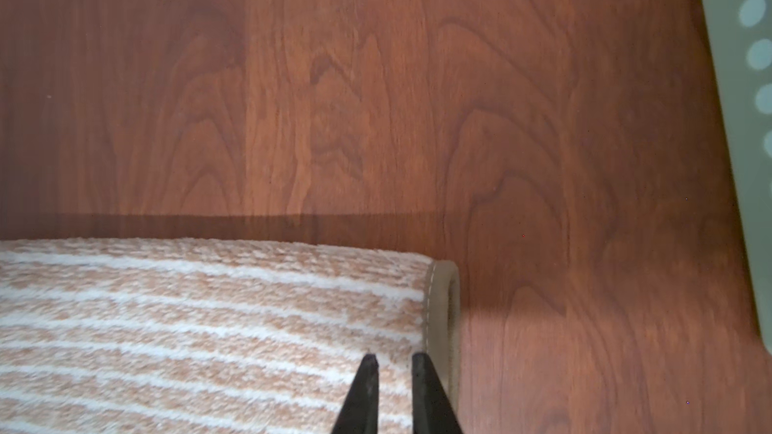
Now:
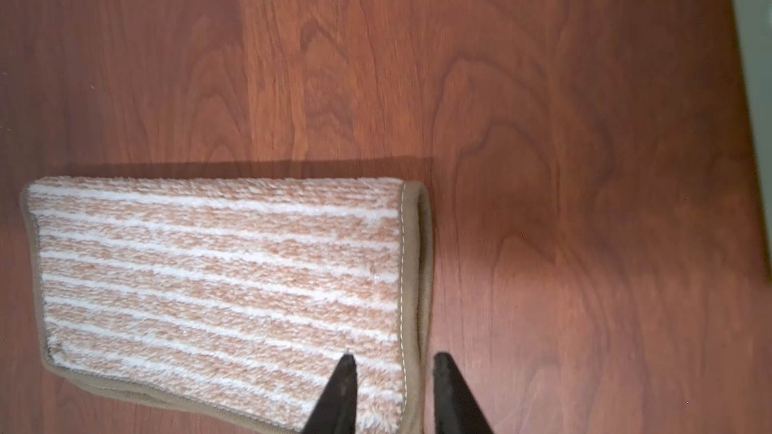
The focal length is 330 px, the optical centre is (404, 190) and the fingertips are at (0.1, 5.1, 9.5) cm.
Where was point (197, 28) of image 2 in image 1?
[191, 46]
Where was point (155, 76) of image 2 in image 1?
[134, 92]
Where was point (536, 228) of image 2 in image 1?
[547, 279]
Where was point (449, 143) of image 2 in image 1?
[463, 190]
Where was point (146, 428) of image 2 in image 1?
out of view
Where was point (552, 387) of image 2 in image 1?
out of view
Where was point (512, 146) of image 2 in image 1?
[525, 197]
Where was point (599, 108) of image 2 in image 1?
[606, 167]
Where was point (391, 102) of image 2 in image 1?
[404, 144]
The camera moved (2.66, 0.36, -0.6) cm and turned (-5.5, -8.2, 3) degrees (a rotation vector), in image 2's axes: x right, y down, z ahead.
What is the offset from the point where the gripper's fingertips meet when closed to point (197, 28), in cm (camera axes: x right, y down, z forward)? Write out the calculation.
Match in image 1: (191, 46)
Lens distortion: small
Corrected for the turn = (191, 46) rotated by (5.5, 8.2, -3) degrees = (238, 30)
Shift in x = 238 - 197 = 41 px
Pixels from centre = 238 - 404 = -166 px
Depth = (focal length * move right - pixels from centre * move ahead) / shift = (330 * 2.66 - (-166) * (-0.6)) / 41 = (877.8 - 99.6) / 41 = 778.2 / 41 = 19.0 cm
Right of the camera: about -12.0 cm
Down from the camera: about -8.7 cm
From the fingertips = (right, down, depth) - fingertips = (-12.0, -8.7, 19.0) - (0.1, 5.1, 9.5) = (-12.1, -13.8, 9.5) cm
Between the fingers? no
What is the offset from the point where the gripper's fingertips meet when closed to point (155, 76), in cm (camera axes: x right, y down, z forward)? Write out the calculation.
Match in image 1: (134, 92)
Lens distortion: small
Corrected for the turn = (134, 92) rotated by (5.5, 8.2, -3) degrees = (194, 80)
Shift in x = 194 - 155 = 39 px
Pixels from centre = 194 - 404 = -210 px
Depth = (focal length * move right - pixels from centre * move ahead) / shift = (330 * 2.66 - (-210) * (-0.6)) / 39 = (877.8 - 126) / 39 = 751.8 / 39 = 19.3 cm
Right of the camera: about -14.6 cm
Down from the camera: about -6.2 cm
From the fingertips = (right, down, depth) - fingertips = (-14.6, -6.2, 19.3) - (0.1, 5.1, 9.5) = (-14.7, -11.3, 9.8) cm
Between the fingers? no
